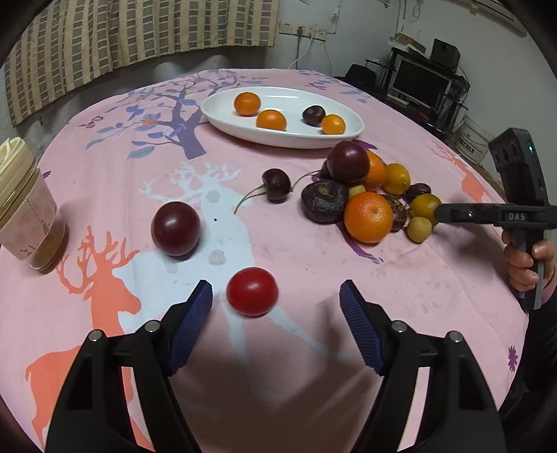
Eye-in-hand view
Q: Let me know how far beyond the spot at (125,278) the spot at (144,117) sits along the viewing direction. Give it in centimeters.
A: The spot at (144,117) sits 17.8 cm further back.
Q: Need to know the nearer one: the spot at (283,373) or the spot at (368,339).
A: Looks like the spot at (368,339).
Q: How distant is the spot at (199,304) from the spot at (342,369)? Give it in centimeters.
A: Straight line: 9.4 cm.
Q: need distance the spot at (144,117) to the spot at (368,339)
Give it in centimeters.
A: Just about 44.6 cm.
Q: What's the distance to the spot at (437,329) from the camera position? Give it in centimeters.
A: Estimated at 12.1 cm.
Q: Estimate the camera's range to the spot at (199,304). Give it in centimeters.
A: 9.6 cm.
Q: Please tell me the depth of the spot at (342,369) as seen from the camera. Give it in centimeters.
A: About 10.8 cm.
